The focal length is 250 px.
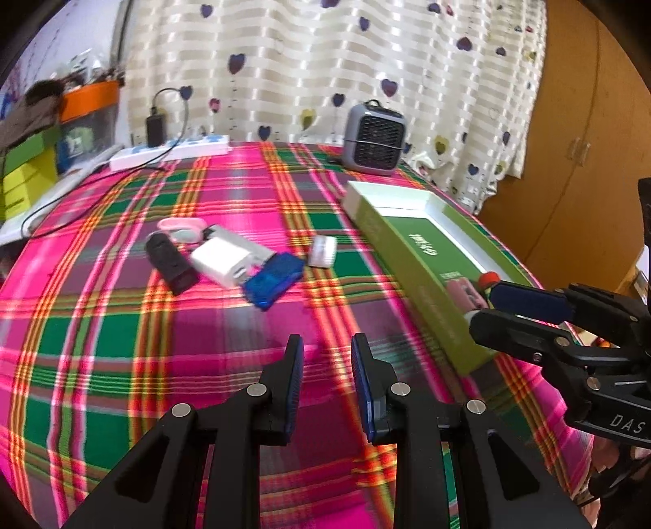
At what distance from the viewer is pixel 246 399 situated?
72mm

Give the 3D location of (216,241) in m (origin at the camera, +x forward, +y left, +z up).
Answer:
(0.192, 0.090, 0.029)

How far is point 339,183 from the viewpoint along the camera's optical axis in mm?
377

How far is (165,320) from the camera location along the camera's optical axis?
0.490 feet

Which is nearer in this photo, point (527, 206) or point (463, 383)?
point (463, 383)

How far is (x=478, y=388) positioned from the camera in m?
0.15

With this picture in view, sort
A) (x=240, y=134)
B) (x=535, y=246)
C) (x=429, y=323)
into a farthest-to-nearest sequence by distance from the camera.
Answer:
(x=535, y=246), (x=240, y=134), (x=429, y=323)

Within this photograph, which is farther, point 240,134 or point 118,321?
point 240,134

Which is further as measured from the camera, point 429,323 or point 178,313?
point 429,323

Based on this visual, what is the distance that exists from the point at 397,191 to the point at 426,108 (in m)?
0.62

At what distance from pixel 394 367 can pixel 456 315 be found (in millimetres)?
58

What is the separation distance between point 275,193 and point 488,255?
0.938 ft

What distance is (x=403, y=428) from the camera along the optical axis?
2.53 inches

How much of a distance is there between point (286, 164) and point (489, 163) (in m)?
0.86

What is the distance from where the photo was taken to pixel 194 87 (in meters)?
0.47

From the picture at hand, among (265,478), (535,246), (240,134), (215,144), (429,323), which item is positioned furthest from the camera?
(535,246)

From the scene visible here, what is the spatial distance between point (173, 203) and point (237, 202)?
0.08 metres

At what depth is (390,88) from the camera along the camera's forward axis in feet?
2.01

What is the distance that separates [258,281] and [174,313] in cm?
6.8

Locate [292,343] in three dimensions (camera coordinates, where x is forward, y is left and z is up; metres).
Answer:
(0.109, 0.015, -0.030)

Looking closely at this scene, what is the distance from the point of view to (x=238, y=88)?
1.610 ft

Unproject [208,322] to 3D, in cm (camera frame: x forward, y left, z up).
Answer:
(15.8, 8.0, -3.2)

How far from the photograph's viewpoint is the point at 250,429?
61 mm
